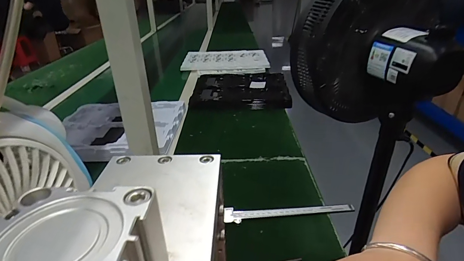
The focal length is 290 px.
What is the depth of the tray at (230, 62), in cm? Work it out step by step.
Edge pixels: (180, 65), (269, 63)
Physical span ≈ 41.1 cm
Span in pixels = √((269 - 180)² + (65 - 63)²) = 89 px
Distance = focal length · physical span / span in pixels = 290 · 41.1 / 89 = 133.9 cm
